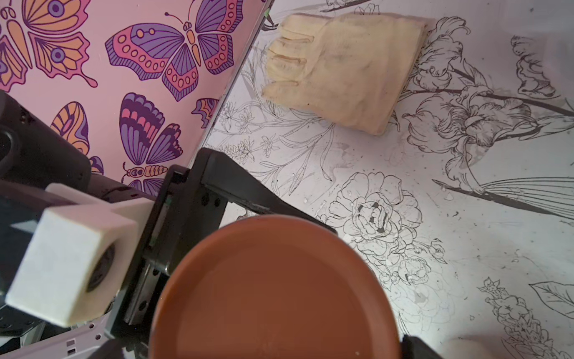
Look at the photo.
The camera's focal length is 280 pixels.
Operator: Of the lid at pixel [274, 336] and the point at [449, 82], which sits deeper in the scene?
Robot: That would be the point at [449, 82].
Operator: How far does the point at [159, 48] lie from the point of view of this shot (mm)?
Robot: It's 510 mm away.
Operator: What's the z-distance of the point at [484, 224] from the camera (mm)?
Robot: That's 293 mm.
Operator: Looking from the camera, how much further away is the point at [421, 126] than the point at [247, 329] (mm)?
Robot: Estimated 257 mm.
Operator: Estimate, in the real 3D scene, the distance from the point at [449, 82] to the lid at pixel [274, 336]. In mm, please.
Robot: Looks like 342 mm.
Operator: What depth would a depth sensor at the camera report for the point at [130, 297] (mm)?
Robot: 148 mm.
